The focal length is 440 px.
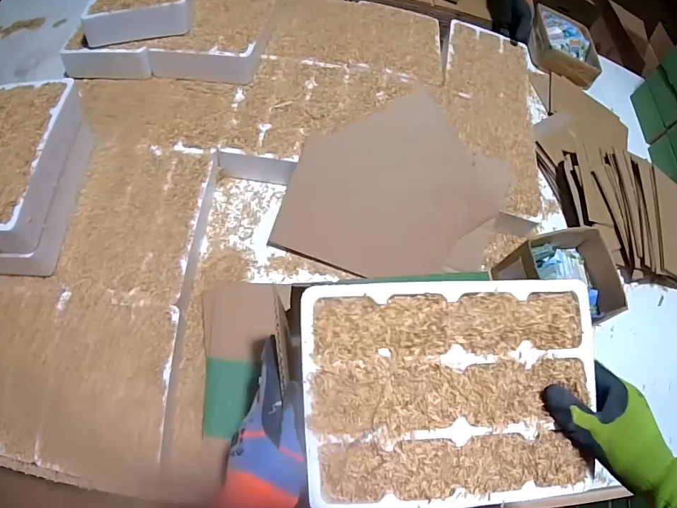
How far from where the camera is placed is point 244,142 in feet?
2.132

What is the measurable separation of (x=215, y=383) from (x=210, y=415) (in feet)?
0.132

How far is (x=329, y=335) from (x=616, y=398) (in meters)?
0.244

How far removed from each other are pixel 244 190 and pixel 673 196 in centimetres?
90.1

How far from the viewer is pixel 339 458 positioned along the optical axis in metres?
0.309

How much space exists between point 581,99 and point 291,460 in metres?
1.079

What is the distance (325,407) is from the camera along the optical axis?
0.320 m

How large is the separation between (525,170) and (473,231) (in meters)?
0.164

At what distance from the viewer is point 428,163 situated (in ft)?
2.201

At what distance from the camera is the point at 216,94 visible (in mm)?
684

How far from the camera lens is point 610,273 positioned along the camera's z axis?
612 millimetres

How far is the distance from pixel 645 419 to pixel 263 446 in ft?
1.023

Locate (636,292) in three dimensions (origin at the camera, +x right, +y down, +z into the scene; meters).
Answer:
(0.615, 0.057, 0.751)

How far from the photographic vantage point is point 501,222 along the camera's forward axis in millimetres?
742

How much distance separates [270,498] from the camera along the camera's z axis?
11.58 inches

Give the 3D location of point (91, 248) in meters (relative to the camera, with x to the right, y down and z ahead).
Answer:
(-0.345, -0.019, 0.545)

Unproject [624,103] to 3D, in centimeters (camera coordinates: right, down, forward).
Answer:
(79.7, -46.2, 100.2)

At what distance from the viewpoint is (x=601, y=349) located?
2.259 ft
